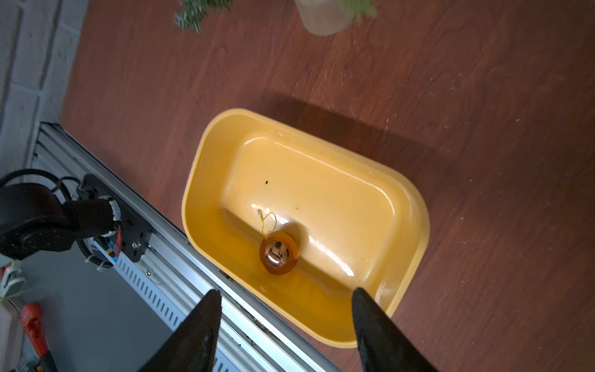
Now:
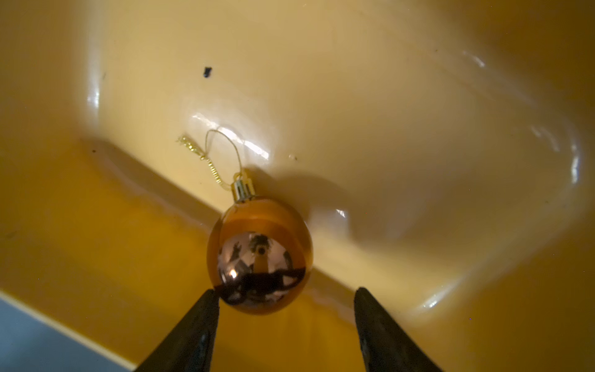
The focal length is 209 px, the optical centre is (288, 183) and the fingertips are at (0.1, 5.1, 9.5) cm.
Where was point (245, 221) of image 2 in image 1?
[273, 237]
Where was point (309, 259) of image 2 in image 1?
[296, 253]
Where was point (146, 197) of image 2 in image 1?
[239, 232]
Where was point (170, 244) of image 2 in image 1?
[247, 250]
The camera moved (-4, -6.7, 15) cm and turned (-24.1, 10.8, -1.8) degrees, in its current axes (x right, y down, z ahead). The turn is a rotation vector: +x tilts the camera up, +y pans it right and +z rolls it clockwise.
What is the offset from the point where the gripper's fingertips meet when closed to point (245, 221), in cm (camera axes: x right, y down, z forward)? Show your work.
In image 1: (273, 237)
Lens distortion: small, but non-square pixels can throw off triangulation
Depth: about 8.8 cm
Right of the camera = (x - centre x) * depth / focal length = (245 - 288) * 8.8 / 209 = -1.8 cm
Down from the camera = (y - centre y) * depth / focal length = (221 - 183) * 8.8 / 209 = 1.6 cm
Offset = (right, down, depth) - fingertips = (-1.8, 1.6, 8.8) - (0.1, 5.1, 9.5) = (-1.9, -3.5, -0.7) cm
Between the fingers? no
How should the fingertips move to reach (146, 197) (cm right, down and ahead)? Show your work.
In image 1: (239, 232)
Lens distortion: small, but non-square pixels can throw off triangulation
Depth: about 12.1 cm
Right of the camera = (x - centre x) * depth / focal length = (146 - 288) * 12.1 / 209 = -8.2 cm
Down from the camera = (y - centre y) * depth / focal length = (197 - 183) * 12.1 / 209 = 0.8 cm
Offset = (right, down, depth) - fingertips = (-8.2, 0.8, 12.1) - (0.1, 5.1, 9.5) = (-8.3, -4.3, 2.6) cm
Between the fingers? no
